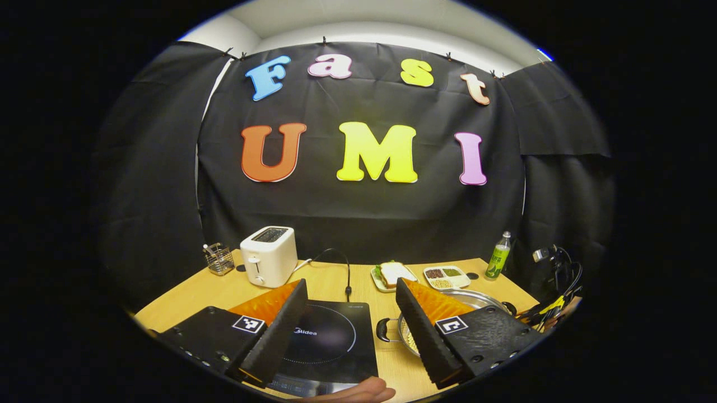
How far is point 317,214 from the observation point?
805mm

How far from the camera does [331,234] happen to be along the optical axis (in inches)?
32.16

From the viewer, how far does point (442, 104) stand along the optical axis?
0.792 metres

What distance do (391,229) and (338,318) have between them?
1.851 feet

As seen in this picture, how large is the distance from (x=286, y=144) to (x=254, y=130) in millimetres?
214

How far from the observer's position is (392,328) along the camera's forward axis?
1.062ft

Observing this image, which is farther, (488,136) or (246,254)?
(488,136)

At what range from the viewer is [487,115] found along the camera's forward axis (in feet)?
2.500

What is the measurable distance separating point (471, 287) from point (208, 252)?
37.25 inches

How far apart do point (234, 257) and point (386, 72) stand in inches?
53.90

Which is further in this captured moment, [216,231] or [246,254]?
[216,231]

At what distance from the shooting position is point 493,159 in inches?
31.56

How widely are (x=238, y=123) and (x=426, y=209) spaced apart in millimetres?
1103

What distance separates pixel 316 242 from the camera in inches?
32.12

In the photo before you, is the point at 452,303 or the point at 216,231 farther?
the point at 216,231

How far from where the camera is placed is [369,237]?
827 mm

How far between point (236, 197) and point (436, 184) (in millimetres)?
994

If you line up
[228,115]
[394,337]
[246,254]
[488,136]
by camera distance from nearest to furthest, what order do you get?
1. [394,337]
2. [246,254]
3. [228,115]
4. [488,136]

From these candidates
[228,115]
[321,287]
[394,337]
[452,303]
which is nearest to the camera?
[452,303]

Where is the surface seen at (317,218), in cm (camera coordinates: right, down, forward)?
(-18.3, 7.2, 80.6)

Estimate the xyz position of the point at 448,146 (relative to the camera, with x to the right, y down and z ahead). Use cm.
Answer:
(47.6, -33.9, 80.3)

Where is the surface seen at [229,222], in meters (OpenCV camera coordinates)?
(-0.662, 0.108, 0.753)

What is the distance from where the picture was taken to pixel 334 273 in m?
0.646
